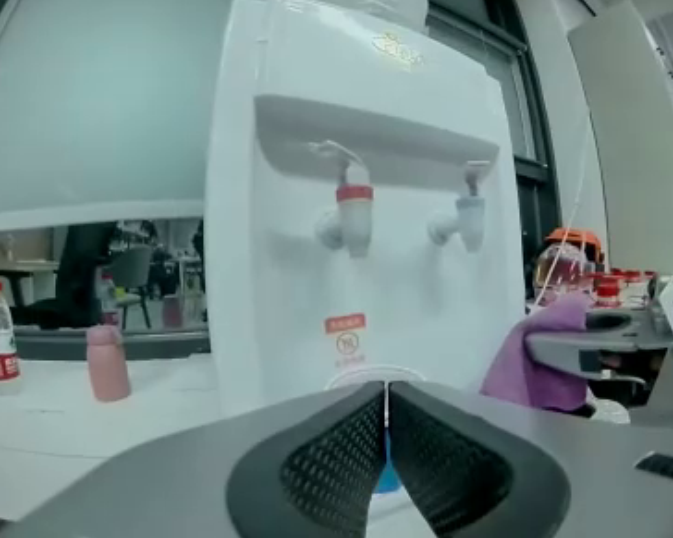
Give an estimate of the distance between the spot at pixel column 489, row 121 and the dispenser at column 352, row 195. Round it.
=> ~19 centimetres.
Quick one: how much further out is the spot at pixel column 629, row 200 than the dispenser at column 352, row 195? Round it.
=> ~63 centimetres.
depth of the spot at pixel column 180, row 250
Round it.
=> ~91 centimetres.
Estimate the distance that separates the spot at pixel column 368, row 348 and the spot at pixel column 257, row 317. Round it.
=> ~10 centimetres.
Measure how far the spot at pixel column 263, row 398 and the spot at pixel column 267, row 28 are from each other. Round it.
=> ~26 centimetres.
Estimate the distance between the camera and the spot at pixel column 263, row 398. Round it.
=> ~18 centimetres.
